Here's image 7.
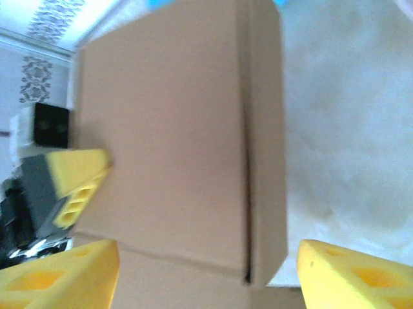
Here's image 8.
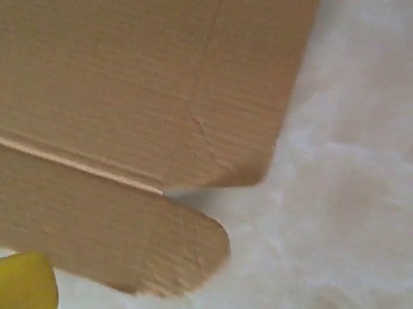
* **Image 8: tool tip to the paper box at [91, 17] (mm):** 183
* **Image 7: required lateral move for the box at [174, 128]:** left
